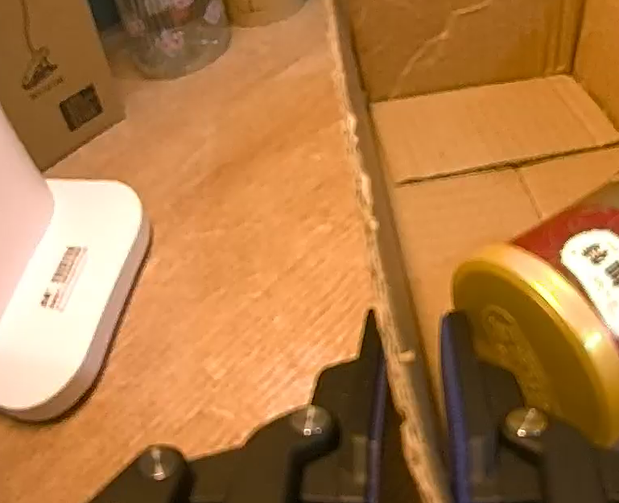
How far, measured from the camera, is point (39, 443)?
0.464ft

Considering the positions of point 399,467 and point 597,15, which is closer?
point 399,467

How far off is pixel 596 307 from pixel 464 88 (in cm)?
16.0

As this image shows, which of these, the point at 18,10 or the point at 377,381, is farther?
the point at 18,10

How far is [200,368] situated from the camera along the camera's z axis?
0.505 feet

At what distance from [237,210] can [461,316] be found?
0.363 ft

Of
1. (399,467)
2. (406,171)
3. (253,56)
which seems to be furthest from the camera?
(253,56)

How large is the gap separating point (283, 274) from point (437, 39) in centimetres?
12.1

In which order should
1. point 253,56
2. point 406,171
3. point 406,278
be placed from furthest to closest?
point 253,56 → point 406,171 → point 406,278

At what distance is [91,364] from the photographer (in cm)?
15.0

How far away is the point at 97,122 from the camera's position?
241 millimetres

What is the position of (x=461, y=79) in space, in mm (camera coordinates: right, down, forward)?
(69, -79, 209)

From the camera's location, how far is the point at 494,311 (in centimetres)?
10.1

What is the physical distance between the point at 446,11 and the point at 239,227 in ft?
0.41

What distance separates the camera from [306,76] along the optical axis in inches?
9.82

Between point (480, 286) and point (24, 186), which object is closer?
point (480, 286)

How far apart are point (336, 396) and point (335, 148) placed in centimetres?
13.9

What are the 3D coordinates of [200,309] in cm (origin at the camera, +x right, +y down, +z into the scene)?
(-3.8, 2.0, 16.8)

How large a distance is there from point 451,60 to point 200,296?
5.76 inches

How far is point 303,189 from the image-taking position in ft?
0.65

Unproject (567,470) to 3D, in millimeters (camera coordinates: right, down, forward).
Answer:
(37, 35, 62)

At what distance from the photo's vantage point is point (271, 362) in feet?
0.50

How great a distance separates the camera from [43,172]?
0.767 feet
